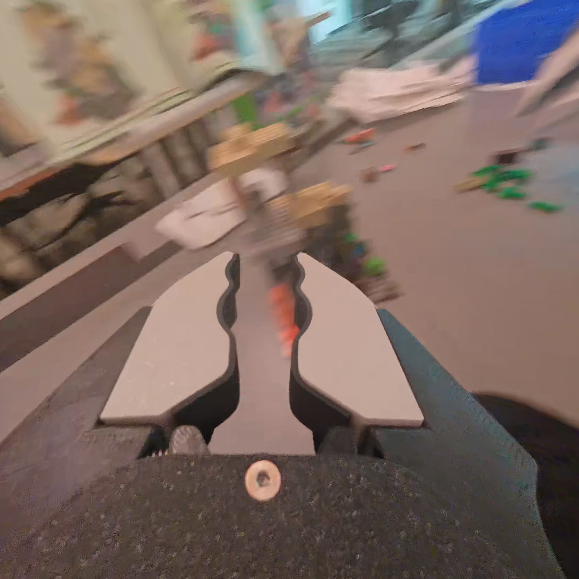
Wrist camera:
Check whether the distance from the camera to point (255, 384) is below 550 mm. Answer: Yes
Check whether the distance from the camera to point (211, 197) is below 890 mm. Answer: Yes
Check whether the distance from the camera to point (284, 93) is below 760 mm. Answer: Yes
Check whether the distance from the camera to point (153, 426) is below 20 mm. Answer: No
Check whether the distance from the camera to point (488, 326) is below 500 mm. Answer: Yes
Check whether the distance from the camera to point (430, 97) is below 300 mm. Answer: No
